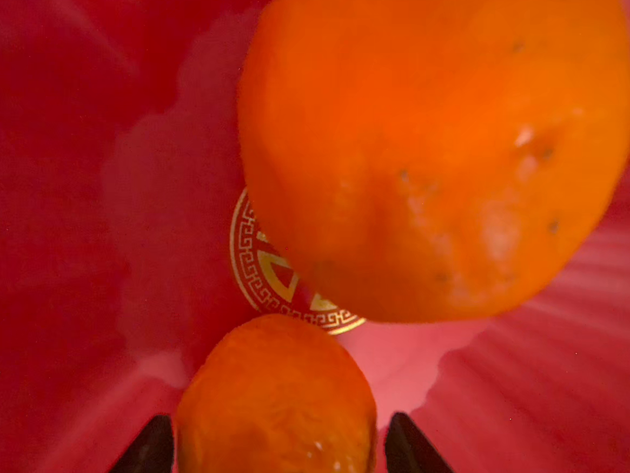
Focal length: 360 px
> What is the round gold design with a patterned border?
It is a decorative emblem printed on the red surface.
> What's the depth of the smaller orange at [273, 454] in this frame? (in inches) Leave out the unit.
3.2
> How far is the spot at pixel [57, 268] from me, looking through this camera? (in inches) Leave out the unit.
3.6
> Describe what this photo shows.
Two orange, rounded fruit-like objects are seen close up against a glossy red surface with ridged sides. A round gold emblem with a patterned border is partly hidden on the red surface. The dark tips of a gripper show at the bottom edge, on either side of the lower orange object.
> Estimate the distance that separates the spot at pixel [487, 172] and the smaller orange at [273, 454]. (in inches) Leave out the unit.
2.7
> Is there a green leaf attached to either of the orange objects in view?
No, no green leaf can be seen on either one.
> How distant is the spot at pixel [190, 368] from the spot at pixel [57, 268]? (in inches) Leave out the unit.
2.0
